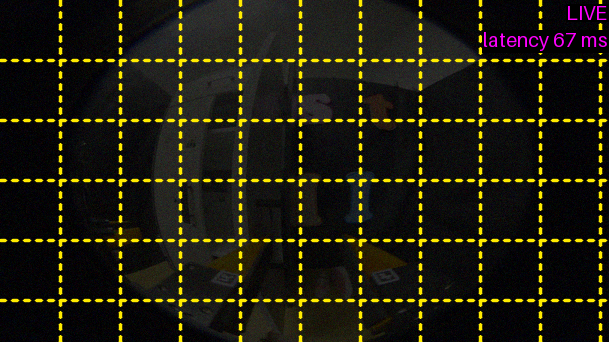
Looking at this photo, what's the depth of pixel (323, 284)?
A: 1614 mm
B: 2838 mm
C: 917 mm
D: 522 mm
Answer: D: 522 mm
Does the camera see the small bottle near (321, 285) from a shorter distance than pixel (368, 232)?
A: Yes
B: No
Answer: A: Yes
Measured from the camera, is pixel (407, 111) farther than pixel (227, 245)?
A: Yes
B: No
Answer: A: Yes
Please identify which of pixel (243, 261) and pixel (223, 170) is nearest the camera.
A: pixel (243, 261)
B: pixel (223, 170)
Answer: A: pixel (243, 261)
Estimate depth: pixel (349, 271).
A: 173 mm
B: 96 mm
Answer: B: 96 mm
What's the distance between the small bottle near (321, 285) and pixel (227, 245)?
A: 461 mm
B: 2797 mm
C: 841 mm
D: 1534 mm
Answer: A: 461 mm
